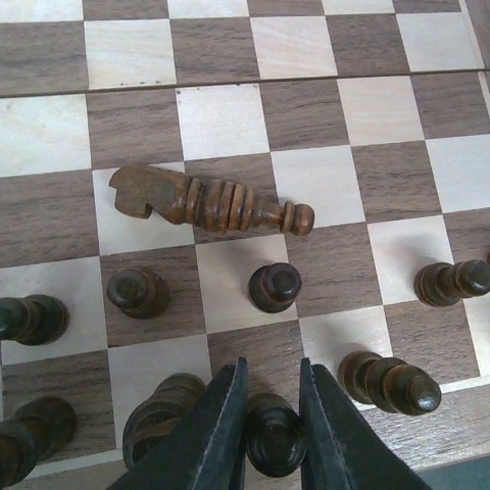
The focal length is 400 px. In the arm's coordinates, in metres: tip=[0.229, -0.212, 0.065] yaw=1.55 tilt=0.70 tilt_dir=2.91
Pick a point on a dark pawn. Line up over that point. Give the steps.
Dark pawn: at (33, 321)
Spot straight below the gripper: (256, 375)
Offset right in the picture ≈ -0.062 m
Offset up in the picture ≈ 0.015 m
Picture right, in the arm's axes = (cos(yaw), sin(yaw)) = (cos(1.55), sin(1.55)) = (0.021, 1.000)
Picture up, in the arm's axes = (-sin(yaw), cos(yaw)) = (-1.000, 0.021)
Move = offset right × picture right + offset up × picture up = -0.062 × (0.021, 1.000) + 0.015 × (-1.000, 0.021) = (-0.016, -0.062) m
New position = tip + move = (0.229, -0.212) + (-0.016, -0.062) = (0.213, -0.274) m
Length of the move = √((-0.016)² + (-0.062)²) = 0.064 m
Lined up before moving (within 0.02 m)? 0.064 ≥ 0.02, so no
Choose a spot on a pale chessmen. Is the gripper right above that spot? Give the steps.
Pale chessmen: at (219, 206)
Spot straight below the gripper: (256, 375)
Offset right in the picture ≈ -0.015 m
Offset up in the picture ≈ 0.050 m
Picture right, in the arm's axes = (cos(yaw), sin(yaw)) = (cos(1.55), sin(1.55)) = (0.021, 1.000)
Picture up, in the arm's axes = (-sin(yaw), cos(yaw)) = (-1.000, 0.021)
Move = offset right × picture right + offset up × picture up = -0.015 × (0.021, 1.000) + 0.050 × (-1.000, 0.021) = (-0.050, -0.014) m
New position = tip + move = (0.229, -0.212) + (-0.050, -0.014) = (0.179, -0.226) m
Length of the move = √((-0.050)² + (-0.014)²) = 0.052 m
Lined up (within 0.02 m)? 0.052 ≥ 0.02, so no
